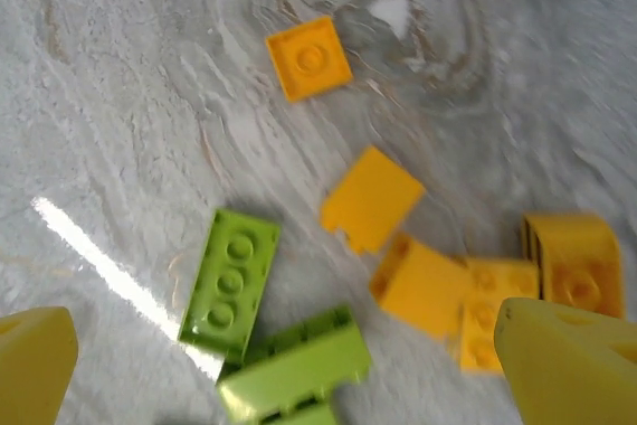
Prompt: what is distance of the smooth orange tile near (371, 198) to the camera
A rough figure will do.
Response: 19 centimeters

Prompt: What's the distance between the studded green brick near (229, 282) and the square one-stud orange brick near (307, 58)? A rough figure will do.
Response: 11 centimeters

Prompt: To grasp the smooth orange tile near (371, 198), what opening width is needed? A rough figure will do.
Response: 3 centimeters

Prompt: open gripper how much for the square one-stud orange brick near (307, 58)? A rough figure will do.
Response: 3 centimeters

